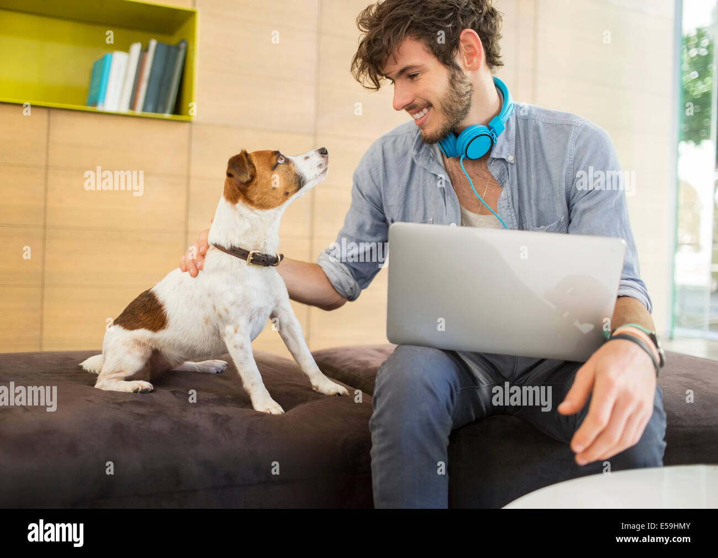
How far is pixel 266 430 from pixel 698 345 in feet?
14.4

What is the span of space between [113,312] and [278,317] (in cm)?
186

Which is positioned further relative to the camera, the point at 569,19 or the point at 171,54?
the point at 569,19

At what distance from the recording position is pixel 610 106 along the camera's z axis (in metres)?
4.51

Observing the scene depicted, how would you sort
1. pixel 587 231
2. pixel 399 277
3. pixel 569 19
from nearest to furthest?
pixel 399 277 → pixel 587 231 → pixel 569 19

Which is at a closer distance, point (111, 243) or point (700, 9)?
point (111, 243)

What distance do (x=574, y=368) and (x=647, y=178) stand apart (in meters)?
4.10

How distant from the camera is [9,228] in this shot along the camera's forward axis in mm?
2865

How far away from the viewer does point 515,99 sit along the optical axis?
405 cm

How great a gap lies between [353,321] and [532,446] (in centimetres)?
242

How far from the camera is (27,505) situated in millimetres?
1041

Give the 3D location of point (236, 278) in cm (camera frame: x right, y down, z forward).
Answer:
(-29, 0, 145)

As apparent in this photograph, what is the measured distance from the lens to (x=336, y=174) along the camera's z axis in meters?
3.58

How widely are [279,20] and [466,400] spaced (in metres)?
2.78

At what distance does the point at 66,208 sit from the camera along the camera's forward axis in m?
2.96

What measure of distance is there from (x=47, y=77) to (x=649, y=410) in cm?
326

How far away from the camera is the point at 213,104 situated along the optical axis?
3.20 meters

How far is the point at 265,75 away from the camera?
3320 mm

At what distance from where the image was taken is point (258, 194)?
150 cm

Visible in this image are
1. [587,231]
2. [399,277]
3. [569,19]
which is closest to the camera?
[399,277]

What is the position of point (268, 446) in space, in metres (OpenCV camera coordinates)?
(-0.18, 0.33, 1.18)

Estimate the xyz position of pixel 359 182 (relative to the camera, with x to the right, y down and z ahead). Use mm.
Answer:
(1, -279, 1732)
